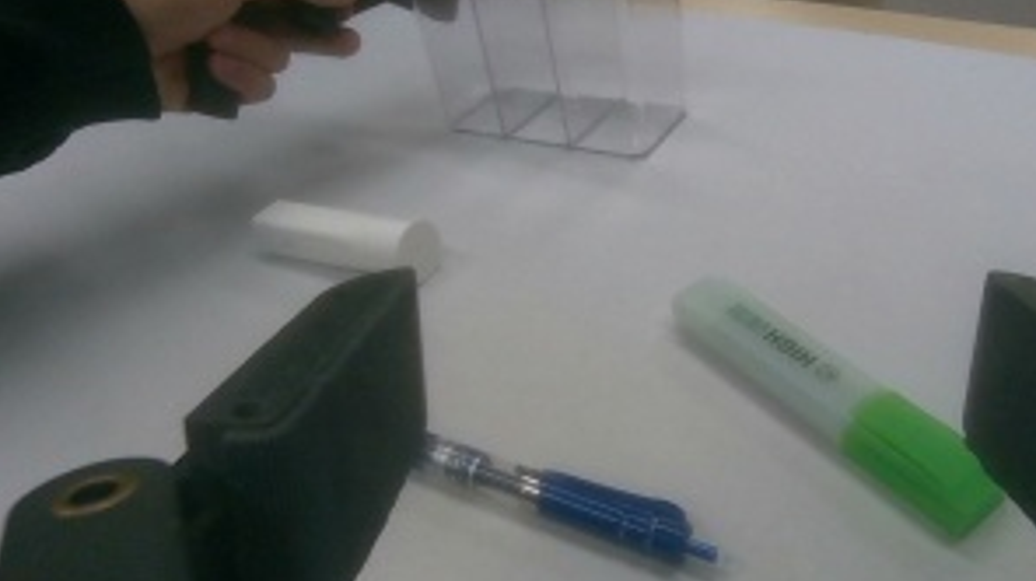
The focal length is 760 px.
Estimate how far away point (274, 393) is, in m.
0.07
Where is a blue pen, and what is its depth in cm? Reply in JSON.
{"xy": [638, 523], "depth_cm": 20.0}
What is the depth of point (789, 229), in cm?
31.8
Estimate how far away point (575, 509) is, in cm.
20.7
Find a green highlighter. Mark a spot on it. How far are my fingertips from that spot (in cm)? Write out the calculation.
Where the fingertips would meet: at (685, 304), depth ≈ 11.2 cm
Green highlighter: at (887, 435), depth ≈ 20.9 cm
Ahead = object depth − fingertip depth = 20.9 − 11.2 = 9.7 cm
Right of the fingertips ≈ 6.3 cm
Down from the fingertips ≈ 4.2 cm
Distance = √(ahead² + right² + down²) = √(9.7² + 6.3² + 4.2²) = 12.3 cm
